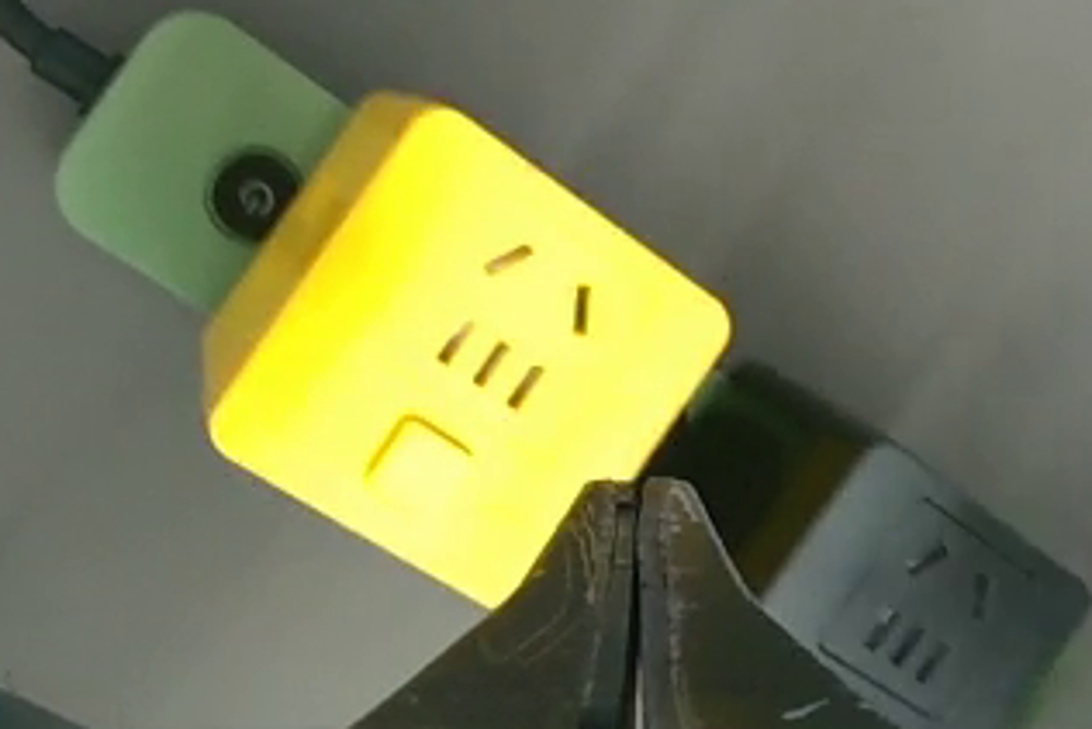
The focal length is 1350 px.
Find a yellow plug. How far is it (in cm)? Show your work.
Location: (447, 347)
Opposite edges: (335, 521), (569, 190)
Apparent span = √((569 - 335)² + (521 - 190)²) = 405 px
Physical span ≈ 5.9 cm
Distance = focal length · physical span / apparent span = 1350 · 5.9 / 405 = 19.7 cm
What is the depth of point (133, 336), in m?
0.27
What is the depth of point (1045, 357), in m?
0.34
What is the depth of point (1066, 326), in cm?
33.7
